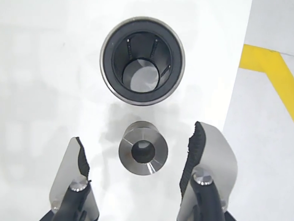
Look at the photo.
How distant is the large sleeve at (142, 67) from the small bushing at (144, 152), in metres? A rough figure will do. About 0.08 m
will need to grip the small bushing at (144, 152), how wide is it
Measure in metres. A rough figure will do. About 0.04 m
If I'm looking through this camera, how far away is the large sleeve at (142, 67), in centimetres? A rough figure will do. About 17 cm
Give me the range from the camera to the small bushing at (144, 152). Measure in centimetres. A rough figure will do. About 14 cm
